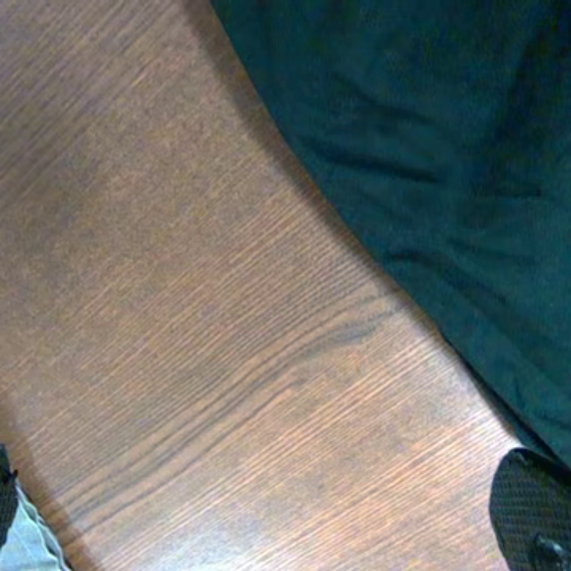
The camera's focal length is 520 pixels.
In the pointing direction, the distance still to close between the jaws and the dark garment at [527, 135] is 172 mm.
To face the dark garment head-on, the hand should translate 126 mm right and 35 mm up.
